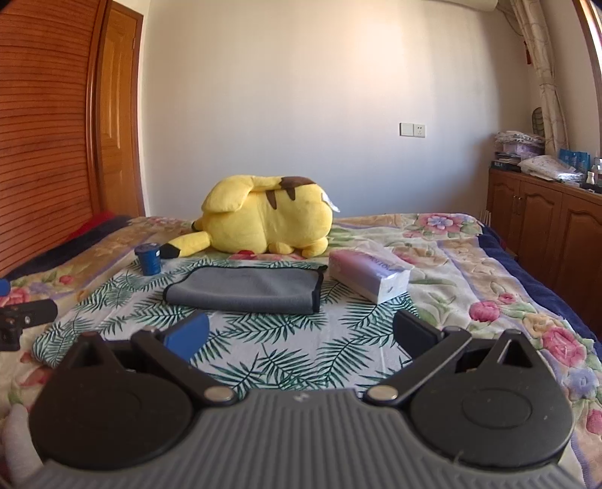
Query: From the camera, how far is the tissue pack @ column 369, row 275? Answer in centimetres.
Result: 47.8
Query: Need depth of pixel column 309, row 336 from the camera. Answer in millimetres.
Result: 396
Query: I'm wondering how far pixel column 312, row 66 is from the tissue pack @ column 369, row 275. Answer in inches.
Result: 59.2
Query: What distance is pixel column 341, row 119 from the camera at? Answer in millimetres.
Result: 1544
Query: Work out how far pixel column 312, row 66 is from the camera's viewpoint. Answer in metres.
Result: 1.448
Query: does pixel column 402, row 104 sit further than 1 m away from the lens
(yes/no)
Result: yes
